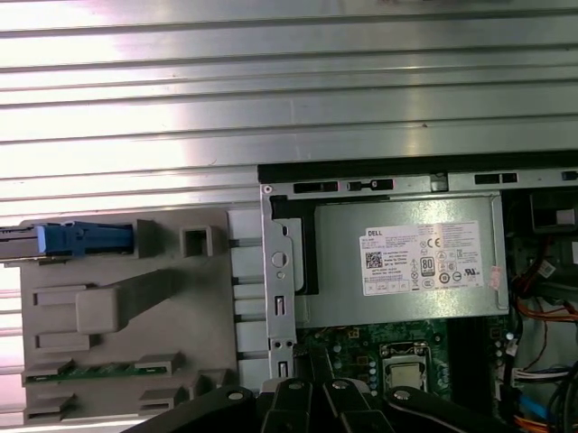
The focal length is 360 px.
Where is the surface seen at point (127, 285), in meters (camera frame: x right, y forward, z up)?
(-0.119, 0.261, -0.047)

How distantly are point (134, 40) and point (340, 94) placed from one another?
232 mm

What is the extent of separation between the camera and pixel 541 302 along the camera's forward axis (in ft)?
1.147

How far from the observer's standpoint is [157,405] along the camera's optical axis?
34.7 cm

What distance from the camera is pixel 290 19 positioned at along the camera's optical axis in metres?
0.389

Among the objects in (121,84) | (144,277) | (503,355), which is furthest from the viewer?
(121,84)

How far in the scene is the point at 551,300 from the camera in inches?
13.49

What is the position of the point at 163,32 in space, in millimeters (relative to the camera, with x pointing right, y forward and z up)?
(-138, 385, 206)

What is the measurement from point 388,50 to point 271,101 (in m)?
0.142

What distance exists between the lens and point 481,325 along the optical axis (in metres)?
0.359

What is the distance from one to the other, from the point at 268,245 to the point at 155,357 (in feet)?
0.758

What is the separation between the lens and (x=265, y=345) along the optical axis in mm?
375

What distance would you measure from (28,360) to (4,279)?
0.291 feet

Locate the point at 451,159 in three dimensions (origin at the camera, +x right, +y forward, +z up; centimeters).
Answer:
(9.8, 21.6, 3.8)

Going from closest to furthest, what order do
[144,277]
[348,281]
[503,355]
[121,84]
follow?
[348,281] < [144,277] < [503,355] < [121,84]

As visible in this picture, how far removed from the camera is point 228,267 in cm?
37.4

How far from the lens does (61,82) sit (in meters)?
0.381

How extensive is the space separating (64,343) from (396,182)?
0.353 metres

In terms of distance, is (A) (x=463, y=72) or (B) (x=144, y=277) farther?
(A) (x=463, y=72)

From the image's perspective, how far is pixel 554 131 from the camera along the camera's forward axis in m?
0.392

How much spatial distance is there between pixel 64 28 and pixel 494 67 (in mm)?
474

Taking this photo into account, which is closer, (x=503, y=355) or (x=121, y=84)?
(x=503, y=355)

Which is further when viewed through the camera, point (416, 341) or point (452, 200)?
point (416, 341)
